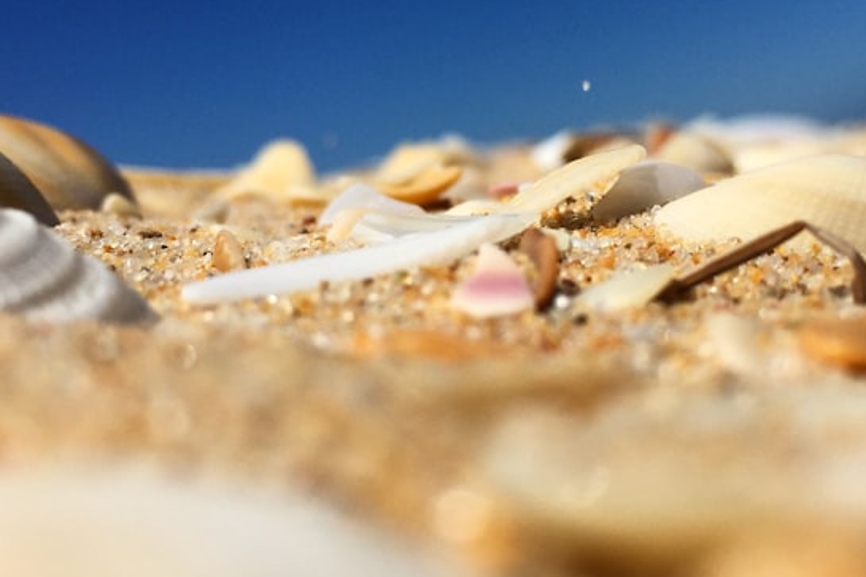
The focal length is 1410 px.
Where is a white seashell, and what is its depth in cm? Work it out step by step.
Pixel: (359, 259)
Endpoints: (188, 298), (528, 221)
Span in pixels = sqrt((528 - 188)^2 + (298 - 221)^2) = 349 px
True span: about 2.8 cm
Distance from the camera = focal length * true span / span in pixels = 1410 * 2.8 / 349 = 11.3 cm
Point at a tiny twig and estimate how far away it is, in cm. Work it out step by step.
Pixel: (766, 247)
Endpoints: (655, 296), (860, 253)
Span in pixels = sqrt((860 - 655)^2 + (296 - 253)^2) = 209 px
True span: about 1.6 cm
Distance from the camera = focal length * true span / span in pixels = 1410 * 1.6 / 209 = 10.8 cm
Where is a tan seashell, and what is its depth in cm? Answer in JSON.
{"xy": [817, 201], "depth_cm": 12.7}
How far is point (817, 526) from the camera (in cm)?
6.3
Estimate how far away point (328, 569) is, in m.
0.06
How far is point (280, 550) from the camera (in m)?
0.06
